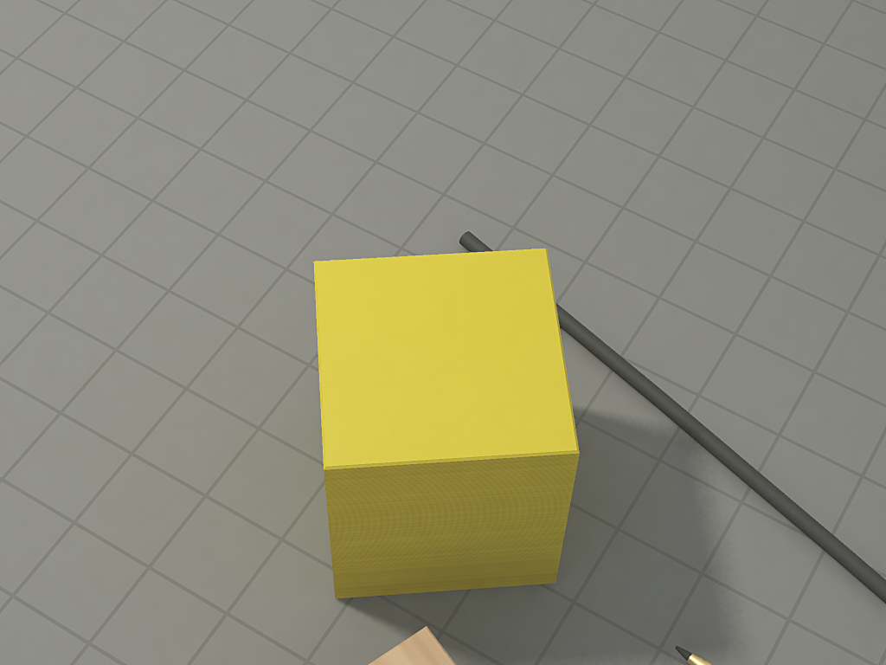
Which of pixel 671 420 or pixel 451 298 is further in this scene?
pixel 671 420

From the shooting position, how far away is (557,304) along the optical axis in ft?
1.422

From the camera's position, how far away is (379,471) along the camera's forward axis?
1.092ft

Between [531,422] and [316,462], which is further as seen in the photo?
[316,462]

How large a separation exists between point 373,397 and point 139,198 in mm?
149

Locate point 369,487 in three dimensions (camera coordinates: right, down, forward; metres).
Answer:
(-0.016, 0.034, 0.339)

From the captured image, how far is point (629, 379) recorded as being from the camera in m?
0.420

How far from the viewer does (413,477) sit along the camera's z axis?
1.104 feet

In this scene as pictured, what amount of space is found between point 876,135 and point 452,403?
0.207 meters

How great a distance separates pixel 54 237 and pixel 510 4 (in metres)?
0.169

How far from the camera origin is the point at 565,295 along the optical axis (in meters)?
0.440

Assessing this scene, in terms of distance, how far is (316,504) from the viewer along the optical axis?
0.400 m

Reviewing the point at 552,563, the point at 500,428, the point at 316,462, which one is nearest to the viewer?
the point at 500,428

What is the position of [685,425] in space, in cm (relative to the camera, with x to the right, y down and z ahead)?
(6.5, 2.5, 41.1)

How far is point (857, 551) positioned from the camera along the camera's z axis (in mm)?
395

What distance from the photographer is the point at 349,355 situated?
347 millimetres

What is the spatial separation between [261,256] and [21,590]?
0.119m

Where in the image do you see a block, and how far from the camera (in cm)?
(443,422), 33.7 cm
